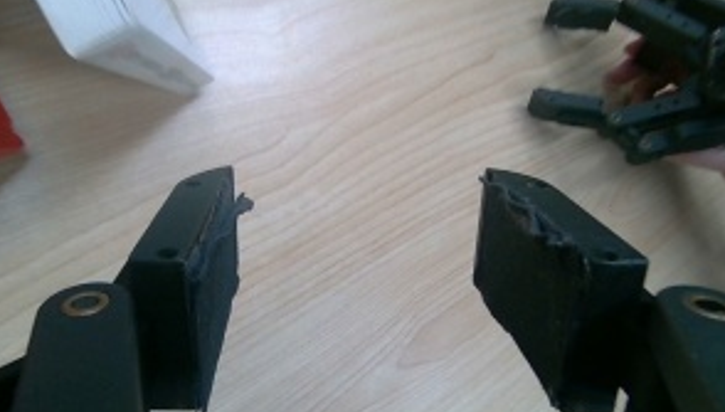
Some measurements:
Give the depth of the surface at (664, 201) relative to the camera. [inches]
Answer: 16.9
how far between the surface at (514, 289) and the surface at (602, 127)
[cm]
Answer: 27.7
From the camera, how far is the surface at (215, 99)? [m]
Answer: 0.238
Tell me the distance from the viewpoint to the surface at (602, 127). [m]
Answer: 0.338
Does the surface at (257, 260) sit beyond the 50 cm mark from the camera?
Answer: No.
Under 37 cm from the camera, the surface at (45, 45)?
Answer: Yes.
